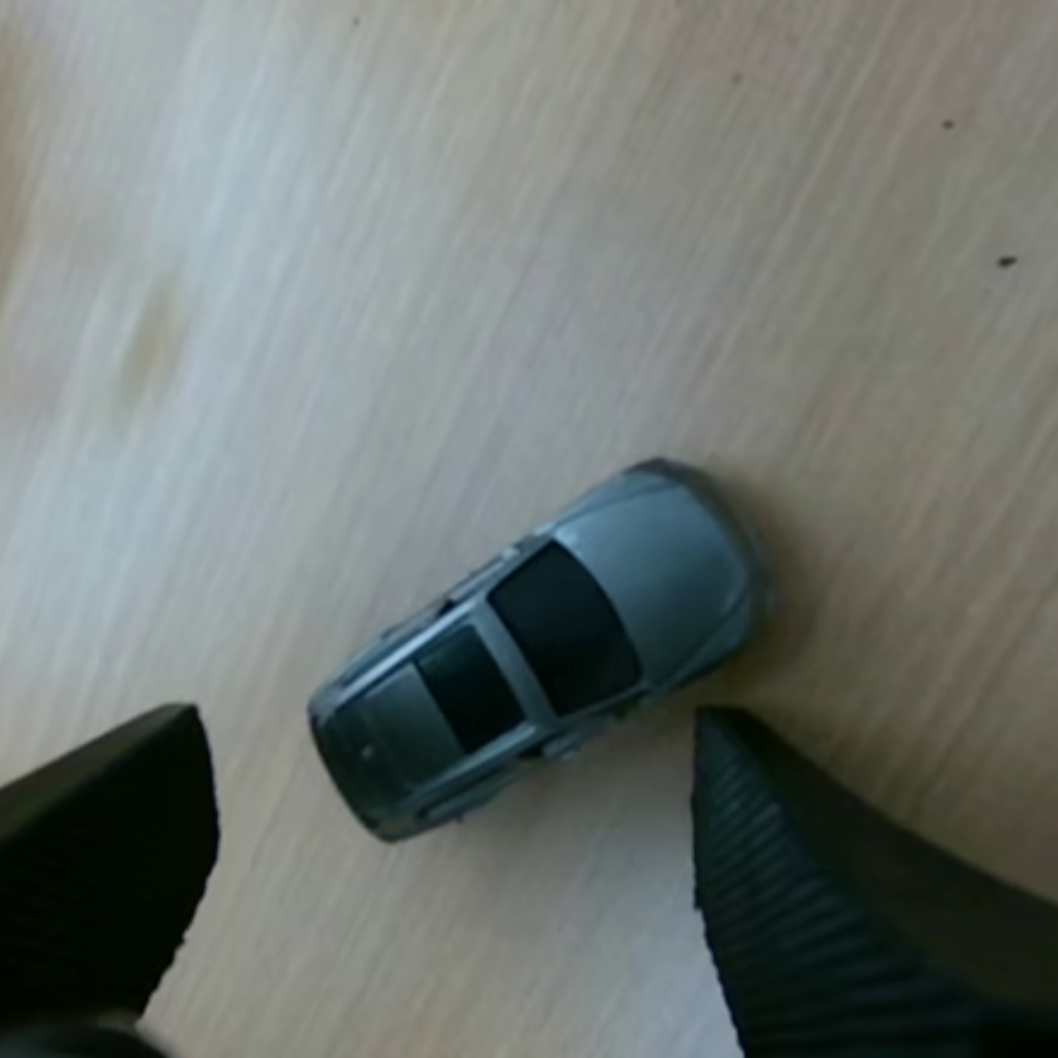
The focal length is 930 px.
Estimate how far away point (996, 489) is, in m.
0.098
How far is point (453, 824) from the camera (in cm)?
12.4
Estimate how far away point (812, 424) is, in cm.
10.4
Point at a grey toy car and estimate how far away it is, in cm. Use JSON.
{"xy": [640, 590], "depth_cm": 10.1}
